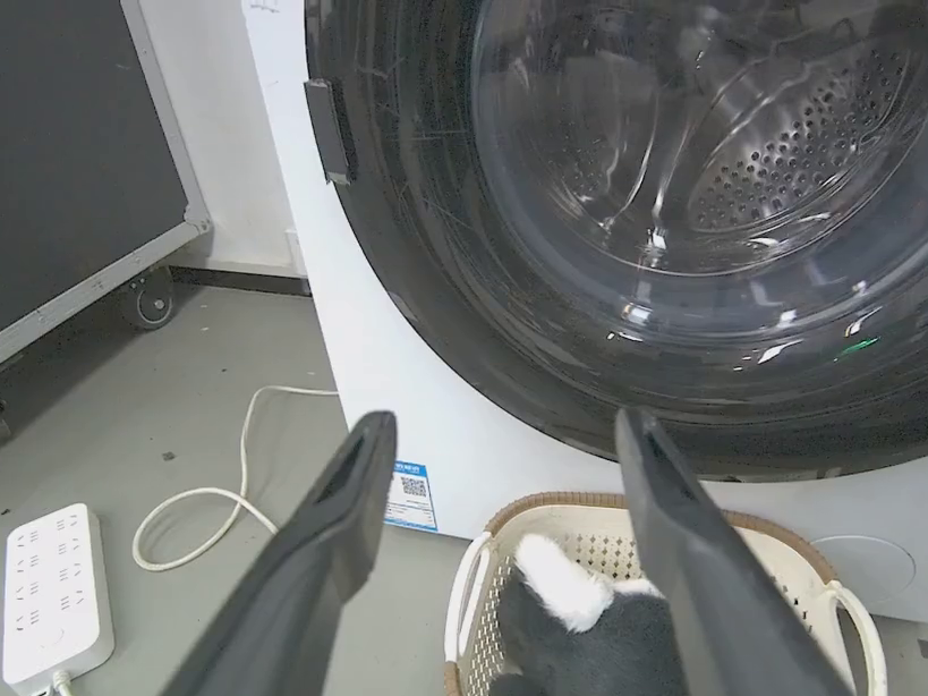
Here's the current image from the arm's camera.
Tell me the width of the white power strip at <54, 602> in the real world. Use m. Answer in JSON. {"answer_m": 0.116}
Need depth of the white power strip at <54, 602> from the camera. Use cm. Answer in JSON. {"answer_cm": 58.7}
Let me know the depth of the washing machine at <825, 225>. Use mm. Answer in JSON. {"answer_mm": 371}
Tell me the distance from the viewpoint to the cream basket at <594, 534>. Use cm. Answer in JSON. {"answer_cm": 53.1}
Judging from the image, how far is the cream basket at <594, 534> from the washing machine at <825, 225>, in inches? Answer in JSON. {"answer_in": 12.8}
